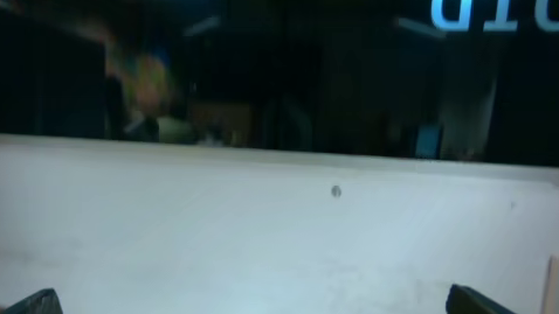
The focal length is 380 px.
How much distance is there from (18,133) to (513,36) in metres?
0.980

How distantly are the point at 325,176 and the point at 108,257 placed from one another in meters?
0.475

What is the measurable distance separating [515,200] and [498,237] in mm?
66

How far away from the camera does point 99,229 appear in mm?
751

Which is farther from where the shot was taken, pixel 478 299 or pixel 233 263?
pixel 233 263

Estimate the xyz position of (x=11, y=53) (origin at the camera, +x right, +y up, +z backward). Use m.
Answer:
(-0.589, 0.229, -0.785)

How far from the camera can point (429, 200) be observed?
659 millimetres

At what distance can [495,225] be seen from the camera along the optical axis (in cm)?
64.3

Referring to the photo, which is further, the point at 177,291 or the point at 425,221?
the point at 177,291

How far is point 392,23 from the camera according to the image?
674 millimetres

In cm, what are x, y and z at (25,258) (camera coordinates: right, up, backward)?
(-56.3, -22.5, -78.1)

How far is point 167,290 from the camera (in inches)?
29.08

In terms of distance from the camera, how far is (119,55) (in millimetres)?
749

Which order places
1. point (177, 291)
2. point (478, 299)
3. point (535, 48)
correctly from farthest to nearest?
point (177, 291) → point (535, 48) → point (478, 299)

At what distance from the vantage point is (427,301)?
2.205 feet

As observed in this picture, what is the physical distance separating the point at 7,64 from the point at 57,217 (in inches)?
14.09

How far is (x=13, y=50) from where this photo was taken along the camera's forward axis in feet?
2.570

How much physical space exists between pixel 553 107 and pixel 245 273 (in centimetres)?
59.2

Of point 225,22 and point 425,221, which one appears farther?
point 225,22

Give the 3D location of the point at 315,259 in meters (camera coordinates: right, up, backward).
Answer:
(0.064, -0.189, -0.696)

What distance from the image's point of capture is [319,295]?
2.294 feet

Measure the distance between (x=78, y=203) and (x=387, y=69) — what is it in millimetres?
659

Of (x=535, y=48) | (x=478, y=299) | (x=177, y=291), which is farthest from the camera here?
(x=177, y=291)
